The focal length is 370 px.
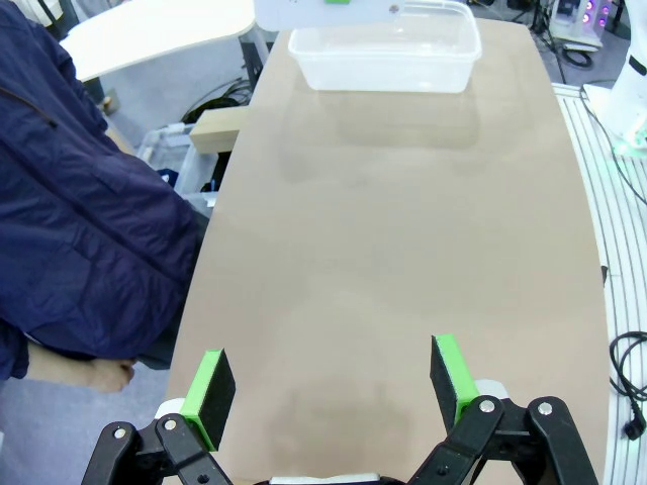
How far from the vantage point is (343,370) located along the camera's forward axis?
1.423 feet

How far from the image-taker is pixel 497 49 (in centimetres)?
64.7

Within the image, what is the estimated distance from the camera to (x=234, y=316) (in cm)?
48.4

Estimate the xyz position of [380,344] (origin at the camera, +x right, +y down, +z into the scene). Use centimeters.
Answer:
(6.6, 11.8, 44.1)

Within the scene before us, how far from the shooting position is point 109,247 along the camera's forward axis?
48.6cm

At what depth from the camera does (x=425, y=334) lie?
43.6 cm

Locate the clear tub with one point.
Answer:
(384, 61)

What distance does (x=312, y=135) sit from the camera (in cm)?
60.2

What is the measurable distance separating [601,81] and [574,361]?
2.29 m

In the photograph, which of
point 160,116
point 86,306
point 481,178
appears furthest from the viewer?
point 160,116

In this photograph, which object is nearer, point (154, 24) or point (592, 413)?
point (592, 413)

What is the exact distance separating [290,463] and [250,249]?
300 mm

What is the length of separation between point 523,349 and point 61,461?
2089 mm

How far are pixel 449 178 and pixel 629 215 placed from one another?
45.5 cm

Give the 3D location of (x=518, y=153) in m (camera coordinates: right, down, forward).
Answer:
(0.311, -0.156, 0.528)

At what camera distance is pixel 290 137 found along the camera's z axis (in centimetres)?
60.8

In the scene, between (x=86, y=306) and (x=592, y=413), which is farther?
(x=86, y=306)

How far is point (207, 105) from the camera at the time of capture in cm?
203.6
